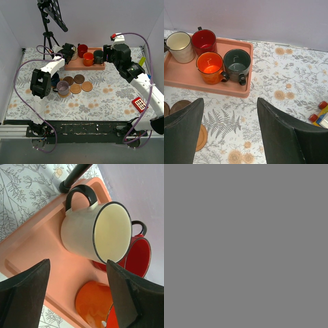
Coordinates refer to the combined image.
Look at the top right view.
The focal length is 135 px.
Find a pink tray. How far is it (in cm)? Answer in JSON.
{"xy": [180, 75], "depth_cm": 51.8}
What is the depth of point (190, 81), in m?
0.506
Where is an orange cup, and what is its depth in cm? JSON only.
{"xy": [210, 66], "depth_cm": 51.9}
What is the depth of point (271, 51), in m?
0.578
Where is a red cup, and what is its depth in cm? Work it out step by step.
Location: (204, 40)
Edges: (192, 44), (215, 39)
Span in pixels = √((215 − 192)² + (44 − 39)²) = 24 px
Real span ≈ 8.5 cm
Distance = focal length × real span / span in pixels = 135 × 8.5 / 24 = 47.8 cm
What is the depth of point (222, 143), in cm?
43.2
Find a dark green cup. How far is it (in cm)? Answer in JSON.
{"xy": [237, 61], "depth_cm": 49.3}
